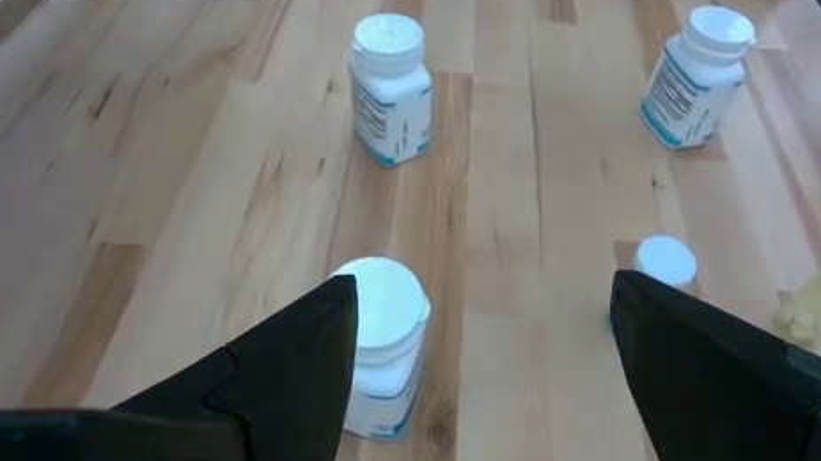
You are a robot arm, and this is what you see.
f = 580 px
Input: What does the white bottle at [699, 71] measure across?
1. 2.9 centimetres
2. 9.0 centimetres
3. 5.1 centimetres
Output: 3. 5.1 centimetres
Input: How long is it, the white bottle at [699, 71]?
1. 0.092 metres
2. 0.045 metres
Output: 1. 0.092 metres
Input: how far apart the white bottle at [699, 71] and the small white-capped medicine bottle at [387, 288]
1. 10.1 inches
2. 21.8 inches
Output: 1. 10.1 inches
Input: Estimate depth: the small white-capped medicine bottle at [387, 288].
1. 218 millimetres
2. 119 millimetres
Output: 1. 218 millimetres
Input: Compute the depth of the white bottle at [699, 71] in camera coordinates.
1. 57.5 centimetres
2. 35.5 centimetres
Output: 2. 35.5 centimetres
